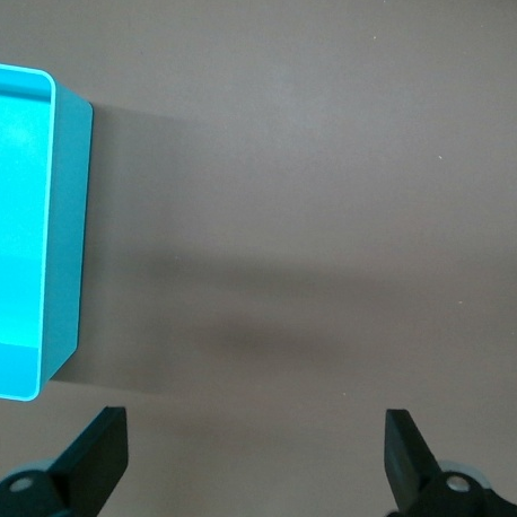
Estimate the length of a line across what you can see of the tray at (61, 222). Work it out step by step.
Actual size ≈ 32.2 cm
Edge pixels: (7, 66), (7, 399)
Apparent size = 399 - 66 = 333 px
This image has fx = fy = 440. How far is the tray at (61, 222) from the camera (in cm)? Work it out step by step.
Distance from the camera = focal length × actual size / apparent size = 440 × 32.2 / 333 = 42.5 cm
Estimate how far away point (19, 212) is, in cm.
51.1
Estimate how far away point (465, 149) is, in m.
0.499
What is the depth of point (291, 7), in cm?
47.3
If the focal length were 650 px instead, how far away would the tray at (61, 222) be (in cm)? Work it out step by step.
Distance from the camera = focal length × actual size / apparent size = 650 × 32.2 / 333 = 62.9 cm
